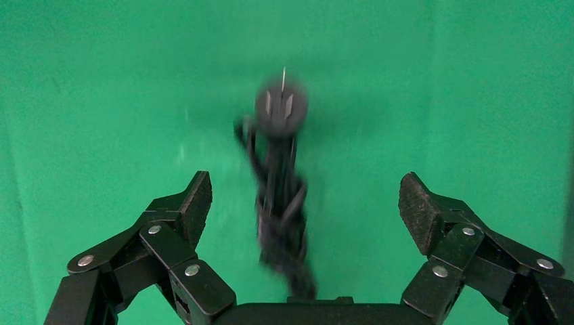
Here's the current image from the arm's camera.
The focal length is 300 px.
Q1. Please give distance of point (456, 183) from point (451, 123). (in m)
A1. around 0.048 meters

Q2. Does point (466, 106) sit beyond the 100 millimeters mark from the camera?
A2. yes

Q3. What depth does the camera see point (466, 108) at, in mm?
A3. around 228 millimeters

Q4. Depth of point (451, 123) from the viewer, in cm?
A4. around 23.0 centimeters

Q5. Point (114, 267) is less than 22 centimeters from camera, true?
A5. yes

